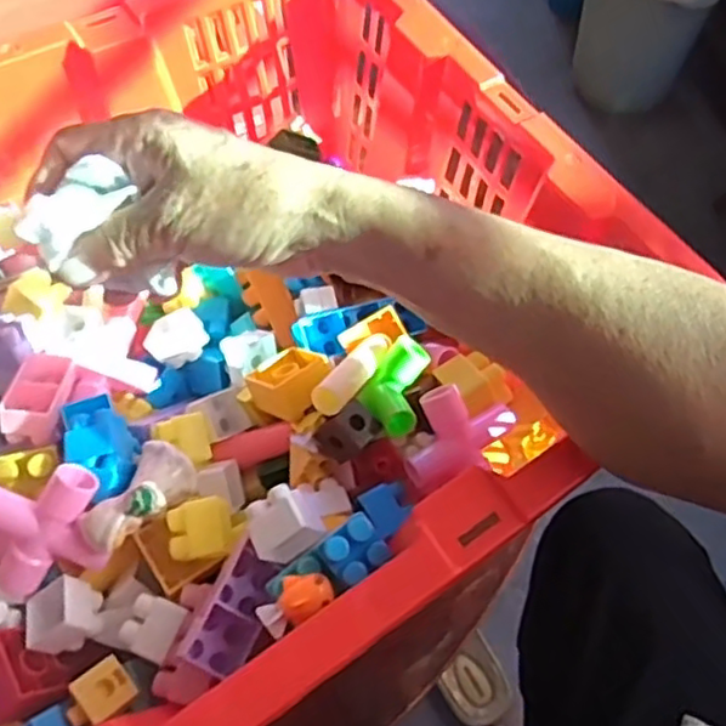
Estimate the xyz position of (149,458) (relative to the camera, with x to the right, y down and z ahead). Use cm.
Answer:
(-9.7, 4.3, 36.9)

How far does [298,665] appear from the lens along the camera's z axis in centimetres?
27.0

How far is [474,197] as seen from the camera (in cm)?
46.2

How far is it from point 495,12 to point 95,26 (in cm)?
149.1

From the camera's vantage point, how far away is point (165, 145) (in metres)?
0.295

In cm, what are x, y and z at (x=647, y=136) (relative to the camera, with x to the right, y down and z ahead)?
(58.8, -46.8, 154.7)

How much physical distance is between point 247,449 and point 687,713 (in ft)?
0.978

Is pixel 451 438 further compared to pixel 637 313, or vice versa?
pixel 451 438

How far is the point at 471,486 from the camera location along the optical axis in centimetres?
30.3

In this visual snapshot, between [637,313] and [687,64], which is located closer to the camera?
[637,313]

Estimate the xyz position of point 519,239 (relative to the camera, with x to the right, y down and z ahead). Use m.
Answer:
(0.058, -0.046, 0.286)

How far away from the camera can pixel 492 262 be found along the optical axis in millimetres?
284

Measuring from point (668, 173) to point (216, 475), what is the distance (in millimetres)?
1441

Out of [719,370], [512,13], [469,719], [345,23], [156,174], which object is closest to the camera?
[719,370]

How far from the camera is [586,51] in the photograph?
1536mm

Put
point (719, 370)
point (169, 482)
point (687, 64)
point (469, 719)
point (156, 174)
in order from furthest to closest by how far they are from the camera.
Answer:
point (687, 64)
point (469, 719)
point (169, 482)
point (156, 174)
point (719, 370)

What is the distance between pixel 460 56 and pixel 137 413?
0.264m

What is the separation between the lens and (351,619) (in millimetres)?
278

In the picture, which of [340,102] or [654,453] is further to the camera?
[340,102]

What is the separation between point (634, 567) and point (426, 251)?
1.017ft

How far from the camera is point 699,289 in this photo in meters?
0.273

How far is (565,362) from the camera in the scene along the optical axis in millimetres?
286

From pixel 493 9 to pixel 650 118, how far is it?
1.526 ft
